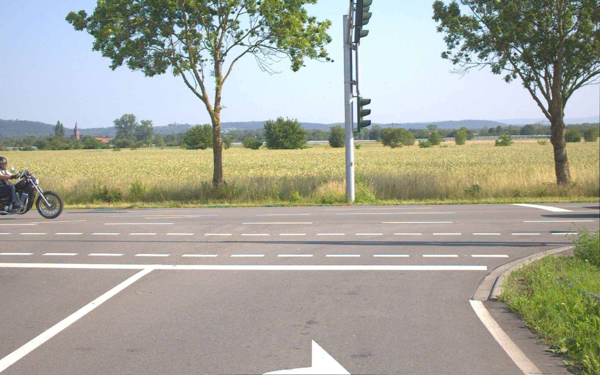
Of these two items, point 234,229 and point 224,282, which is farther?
point 234,229

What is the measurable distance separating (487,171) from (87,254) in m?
35.6

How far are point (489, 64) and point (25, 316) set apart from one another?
35.5 m

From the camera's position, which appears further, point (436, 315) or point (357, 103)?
point (357, 103)

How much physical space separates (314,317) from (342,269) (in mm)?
3888

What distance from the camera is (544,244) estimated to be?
1719 cm

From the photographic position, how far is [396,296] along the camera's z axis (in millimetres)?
11299

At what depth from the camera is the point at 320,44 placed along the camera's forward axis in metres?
44.6

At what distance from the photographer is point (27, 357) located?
796 centimetres

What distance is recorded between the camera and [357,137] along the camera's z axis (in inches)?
1381

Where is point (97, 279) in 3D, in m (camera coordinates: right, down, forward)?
(-2.43, 1.16, 13.03)

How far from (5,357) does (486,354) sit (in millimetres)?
3622

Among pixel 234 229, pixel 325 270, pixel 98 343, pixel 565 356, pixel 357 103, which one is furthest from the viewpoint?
pixel 357 103

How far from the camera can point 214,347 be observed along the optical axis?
8493 mm

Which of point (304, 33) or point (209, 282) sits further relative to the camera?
point (304, 33)

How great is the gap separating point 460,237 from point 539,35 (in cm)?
2495

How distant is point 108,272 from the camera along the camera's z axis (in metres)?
13.5

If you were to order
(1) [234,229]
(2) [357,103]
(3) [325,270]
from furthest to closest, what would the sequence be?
(2) [357,103] > (1) [234,229] > (3) [325,270]

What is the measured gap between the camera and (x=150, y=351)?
824 centimetres

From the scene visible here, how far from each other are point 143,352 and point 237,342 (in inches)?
32.7

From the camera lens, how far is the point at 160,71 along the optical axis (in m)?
46.9

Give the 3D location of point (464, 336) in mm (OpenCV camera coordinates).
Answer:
(1413, 1285, 9083)

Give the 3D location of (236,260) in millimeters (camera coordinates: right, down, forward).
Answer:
(-860, 1068, 14951)
